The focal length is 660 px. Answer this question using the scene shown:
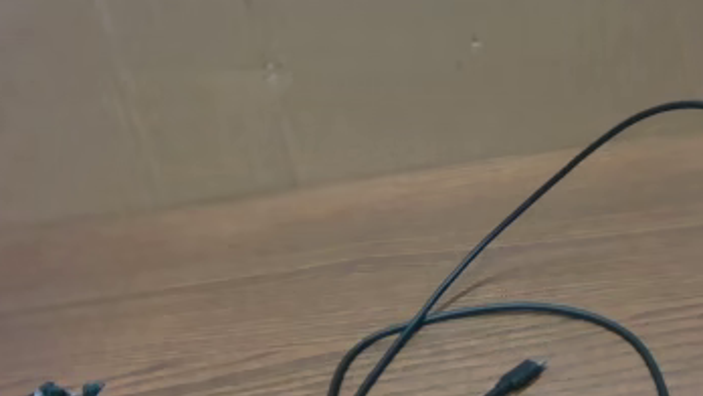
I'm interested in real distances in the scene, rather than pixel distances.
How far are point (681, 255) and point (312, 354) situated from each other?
0.821 ft

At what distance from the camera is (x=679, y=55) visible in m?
0.555

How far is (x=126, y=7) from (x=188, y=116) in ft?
0.371

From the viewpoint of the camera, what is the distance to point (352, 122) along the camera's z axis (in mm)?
631

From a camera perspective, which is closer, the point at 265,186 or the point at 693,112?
the point at 693,112

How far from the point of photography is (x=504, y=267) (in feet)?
1.491

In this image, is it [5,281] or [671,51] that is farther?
[5,281]

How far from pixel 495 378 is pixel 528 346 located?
0.031m

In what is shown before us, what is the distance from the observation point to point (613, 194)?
504 millimetres

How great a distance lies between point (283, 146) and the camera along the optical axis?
653mm

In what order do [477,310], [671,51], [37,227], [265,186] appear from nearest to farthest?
[477,310], [671,51], [265,186], [37,227]

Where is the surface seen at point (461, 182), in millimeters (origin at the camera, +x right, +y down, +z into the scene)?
(102, -14, 591)

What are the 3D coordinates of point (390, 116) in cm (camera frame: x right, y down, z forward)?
(3.9, -7.8, 62.2)

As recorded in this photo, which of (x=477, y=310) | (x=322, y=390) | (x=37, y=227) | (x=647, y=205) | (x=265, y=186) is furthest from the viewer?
(x=37, y=227)

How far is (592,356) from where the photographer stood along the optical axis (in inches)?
13.95

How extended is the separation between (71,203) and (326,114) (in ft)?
0.966

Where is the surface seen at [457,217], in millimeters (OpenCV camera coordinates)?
(88, 16, 534)

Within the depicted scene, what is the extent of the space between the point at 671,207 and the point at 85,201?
570 millimetres

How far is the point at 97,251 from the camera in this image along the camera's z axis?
2.086 feet

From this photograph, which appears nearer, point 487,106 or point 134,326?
point 134,326

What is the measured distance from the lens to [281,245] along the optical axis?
0.563 metres

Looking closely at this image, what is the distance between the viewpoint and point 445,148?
62.7 centimetres

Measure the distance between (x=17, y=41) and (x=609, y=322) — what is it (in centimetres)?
58.5
